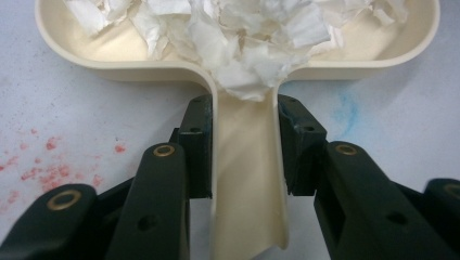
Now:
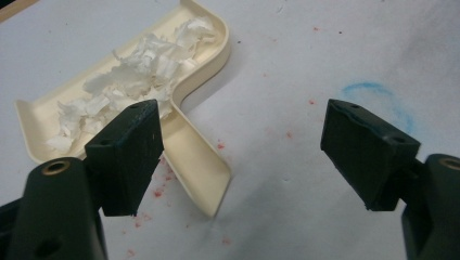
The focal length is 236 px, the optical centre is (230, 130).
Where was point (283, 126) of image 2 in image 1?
hidden
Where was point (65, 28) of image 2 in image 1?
out of view
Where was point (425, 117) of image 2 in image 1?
[371, 104]
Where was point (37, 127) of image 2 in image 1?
out of view
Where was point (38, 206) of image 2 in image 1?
on the gripper
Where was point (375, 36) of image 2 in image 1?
out of view
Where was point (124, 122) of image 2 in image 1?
on the gripper
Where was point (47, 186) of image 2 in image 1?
on the gripper
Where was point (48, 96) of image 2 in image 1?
out of view
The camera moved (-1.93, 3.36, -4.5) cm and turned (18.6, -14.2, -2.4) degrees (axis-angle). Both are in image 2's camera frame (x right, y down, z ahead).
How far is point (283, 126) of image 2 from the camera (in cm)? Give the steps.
Match in image 1: hidden, so can't triangulate
Depth ≈ 15.7 cm
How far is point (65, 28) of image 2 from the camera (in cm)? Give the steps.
Match in image 1: out of view, so can't triangulate
Depth ≈ 26.4 cm
